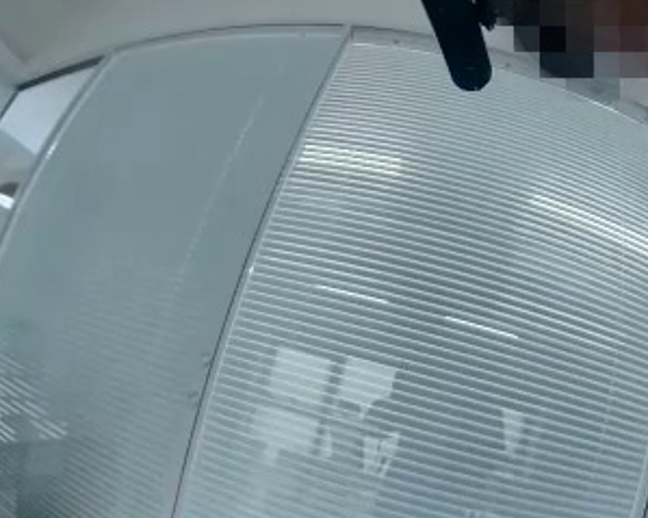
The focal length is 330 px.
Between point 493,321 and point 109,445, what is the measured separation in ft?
3.31

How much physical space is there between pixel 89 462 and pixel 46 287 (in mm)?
605

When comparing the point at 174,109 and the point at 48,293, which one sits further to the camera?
the point at 174,109

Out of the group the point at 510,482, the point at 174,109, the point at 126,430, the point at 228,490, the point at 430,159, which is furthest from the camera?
the point at 174,109

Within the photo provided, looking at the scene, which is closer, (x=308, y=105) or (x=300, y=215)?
(x=300, y=215)

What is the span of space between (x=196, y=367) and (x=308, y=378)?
28.0cm

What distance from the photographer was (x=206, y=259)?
854 millimetres

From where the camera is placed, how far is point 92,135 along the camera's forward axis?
4.010 feet

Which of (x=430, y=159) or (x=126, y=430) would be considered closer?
(x=126, y=430)

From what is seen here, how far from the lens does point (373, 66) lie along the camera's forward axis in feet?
3.60

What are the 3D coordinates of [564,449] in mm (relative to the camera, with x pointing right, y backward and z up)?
(531, -518, -377)

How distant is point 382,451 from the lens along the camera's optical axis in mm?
580

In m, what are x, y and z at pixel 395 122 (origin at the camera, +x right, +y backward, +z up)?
(0.199, -0.964, 0.402)

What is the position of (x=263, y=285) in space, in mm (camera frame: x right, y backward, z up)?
(-146, -793, -59)

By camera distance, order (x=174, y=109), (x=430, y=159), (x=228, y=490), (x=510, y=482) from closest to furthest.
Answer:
1. (x=510, y=482)
2. (x=228, y=490)
3. (x=430, y=159)
4. (x=174, y=109)

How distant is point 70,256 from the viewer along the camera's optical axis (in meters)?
0.97

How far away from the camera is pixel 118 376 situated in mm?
756

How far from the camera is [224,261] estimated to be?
840 mm

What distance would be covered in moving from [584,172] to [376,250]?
66.6 cm

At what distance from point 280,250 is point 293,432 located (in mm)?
438

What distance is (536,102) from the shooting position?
957 millimetres

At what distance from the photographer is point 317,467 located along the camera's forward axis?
1.920ft

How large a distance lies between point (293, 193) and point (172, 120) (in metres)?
0.60
